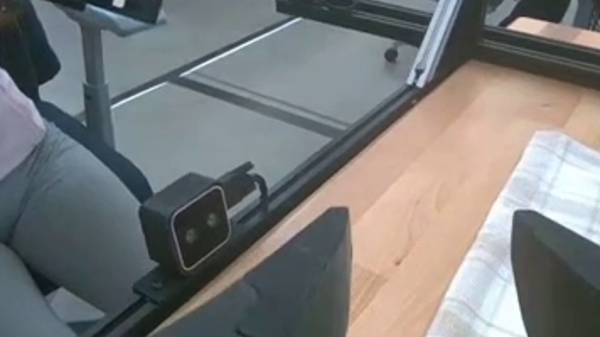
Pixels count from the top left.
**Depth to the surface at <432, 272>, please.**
35.8 cm

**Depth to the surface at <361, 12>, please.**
74.1 cm

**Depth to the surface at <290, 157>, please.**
200.5 cm

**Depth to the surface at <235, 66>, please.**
271.0 cm

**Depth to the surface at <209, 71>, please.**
266.2 cm

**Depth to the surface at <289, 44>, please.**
292.8 cm

